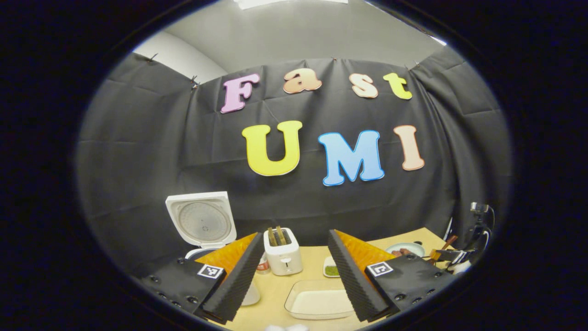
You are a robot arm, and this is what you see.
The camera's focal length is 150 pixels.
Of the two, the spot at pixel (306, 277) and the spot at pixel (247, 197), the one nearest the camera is the spot at pixel (306, 277).
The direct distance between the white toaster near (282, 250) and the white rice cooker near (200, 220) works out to 35.3 centimetres.
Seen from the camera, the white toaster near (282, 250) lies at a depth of 47.7 centimetres.
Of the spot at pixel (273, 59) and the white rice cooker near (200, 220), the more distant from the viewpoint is the spot at pixel (273, 59).
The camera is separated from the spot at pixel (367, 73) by 78.2 centimetres.
